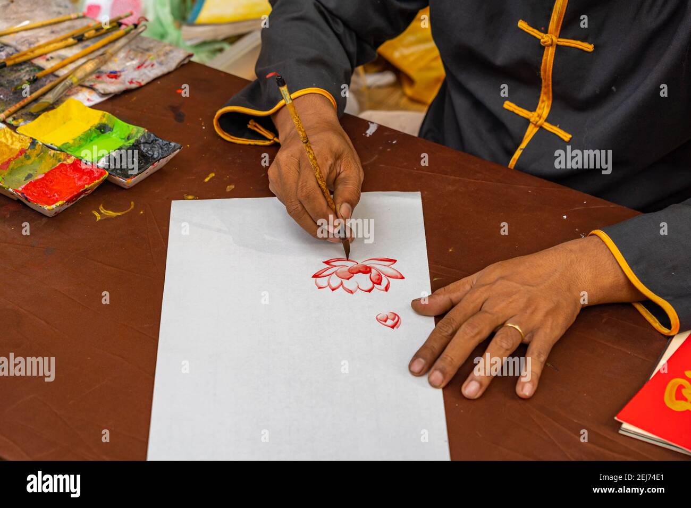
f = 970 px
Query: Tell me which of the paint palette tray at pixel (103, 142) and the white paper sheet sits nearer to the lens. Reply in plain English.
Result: Going with the white paper sheet.
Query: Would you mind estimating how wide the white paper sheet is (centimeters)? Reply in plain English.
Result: Best guess: 21.2 cm.
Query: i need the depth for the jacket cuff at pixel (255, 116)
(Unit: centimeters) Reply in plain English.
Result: I'd estimate 89.5 cm.
